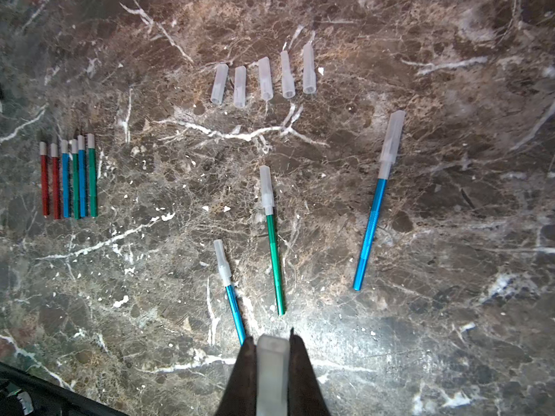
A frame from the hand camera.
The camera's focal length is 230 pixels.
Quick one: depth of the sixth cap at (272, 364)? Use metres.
Around 0.081 m
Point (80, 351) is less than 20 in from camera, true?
Yes
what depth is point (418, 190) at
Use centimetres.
Around 20.4 cm
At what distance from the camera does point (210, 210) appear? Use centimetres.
Around 27.1 cm
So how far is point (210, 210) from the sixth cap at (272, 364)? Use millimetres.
Around 210 mm
